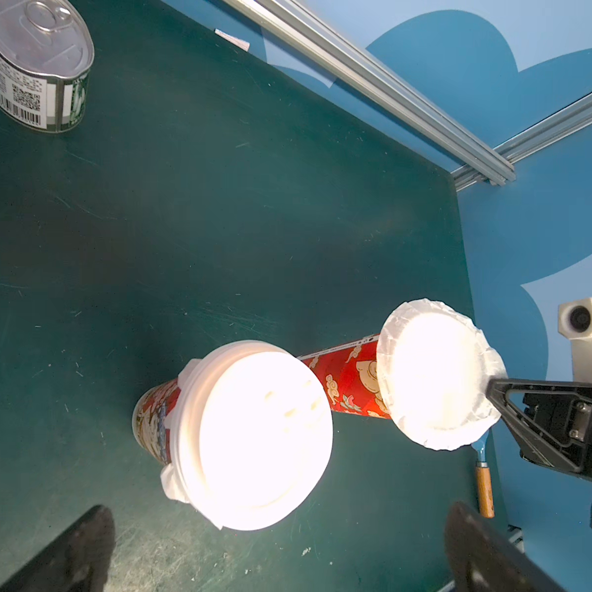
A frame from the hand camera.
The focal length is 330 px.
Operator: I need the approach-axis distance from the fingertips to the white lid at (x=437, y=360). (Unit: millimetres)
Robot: Approximately 165mm.
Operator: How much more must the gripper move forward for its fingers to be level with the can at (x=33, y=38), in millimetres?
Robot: Looks like 232mm.
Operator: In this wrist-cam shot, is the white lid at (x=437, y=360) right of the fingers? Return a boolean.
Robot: true
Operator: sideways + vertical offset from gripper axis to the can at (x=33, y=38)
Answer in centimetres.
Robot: Go 17.4cm to the left and 14.9cm up.
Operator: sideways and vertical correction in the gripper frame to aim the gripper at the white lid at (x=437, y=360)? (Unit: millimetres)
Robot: It's 130mm to the right and 63mm down.
